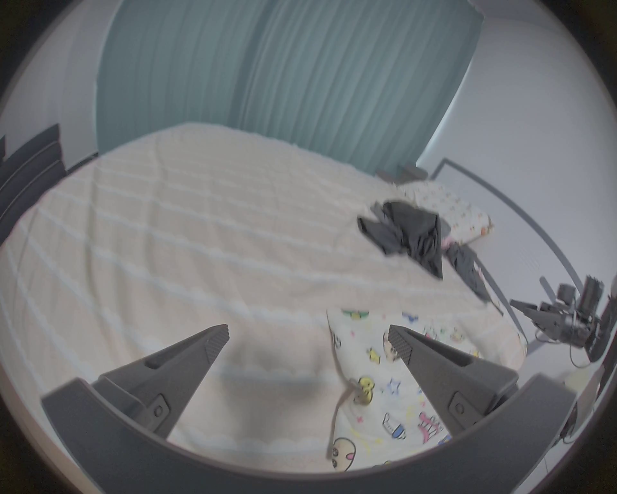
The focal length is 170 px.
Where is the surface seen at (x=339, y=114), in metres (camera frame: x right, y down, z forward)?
(0.260, -1.078, 1.123)

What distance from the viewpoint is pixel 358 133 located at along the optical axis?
4.072 feet

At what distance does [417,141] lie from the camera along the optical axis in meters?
1.31

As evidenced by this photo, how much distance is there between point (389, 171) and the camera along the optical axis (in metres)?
1.58

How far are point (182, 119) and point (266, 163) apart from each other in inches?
47.74

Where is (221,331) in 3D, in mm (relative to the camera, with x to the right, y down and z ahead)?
(-49, 48, 82)

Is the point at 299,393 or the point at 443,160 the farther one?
the point at 443,160

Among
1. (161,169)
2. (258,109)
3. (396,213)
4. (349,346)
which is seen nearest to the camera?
(349,346)

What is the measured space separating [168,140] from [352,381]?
37.77 inches

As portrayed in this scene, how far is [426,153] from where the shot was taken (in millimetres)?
1321

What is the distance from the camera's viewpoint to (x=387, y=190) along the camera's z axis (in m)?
0.99

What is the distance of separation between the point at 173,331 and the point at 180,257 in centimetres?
11.2

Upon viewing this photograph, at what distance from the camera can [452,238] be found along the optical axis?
23.55 inches

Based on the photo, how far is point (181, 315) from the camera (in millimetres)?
157

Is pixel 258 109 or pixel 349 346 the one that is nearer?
pixel 349 346

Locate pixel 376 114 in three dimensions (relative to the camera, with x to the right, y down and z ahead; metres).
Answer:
(0.590, -1.129, 1.123)

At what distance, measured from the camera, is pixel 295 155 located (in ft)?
2.71

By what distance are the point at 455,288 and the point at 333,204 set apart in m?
0.51

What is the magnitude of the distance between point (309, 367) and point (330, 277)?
0.15 metres

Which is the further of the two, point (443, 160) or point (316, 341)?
point (443, 160)

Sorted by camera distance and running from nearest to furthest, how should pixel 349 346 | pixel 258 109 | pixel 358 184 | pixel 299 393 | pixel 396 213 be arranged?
1. pixel 299 393
2. pixel 349 346
3. pixel 396 213
4. pixel 358 184
5. pixel 258 109

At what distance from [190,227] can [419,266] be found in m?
0.58

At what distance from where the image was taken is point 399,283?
34.7cm
